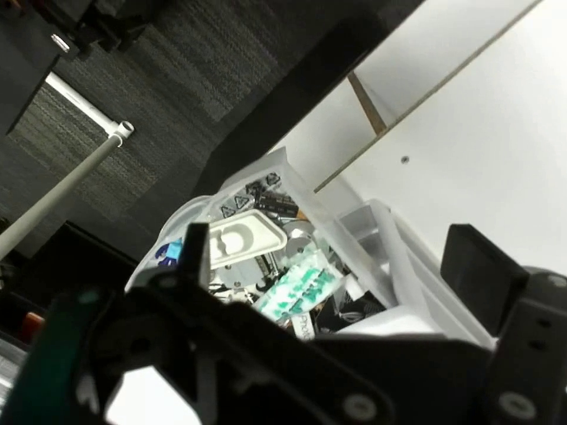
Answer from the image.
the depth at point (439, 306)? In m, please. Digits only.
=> 0.363
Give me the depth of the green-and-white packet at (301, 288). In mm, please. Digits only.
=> 338
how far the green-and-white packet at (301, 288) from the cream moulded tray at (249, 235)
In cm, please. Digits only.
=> 5.9
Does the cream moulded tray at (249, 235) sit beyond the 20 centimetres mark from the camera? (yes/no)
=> Yes
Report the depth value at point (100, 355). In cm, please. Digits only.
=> 9.1
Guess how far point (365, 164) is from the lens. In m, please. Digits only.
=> 0.439
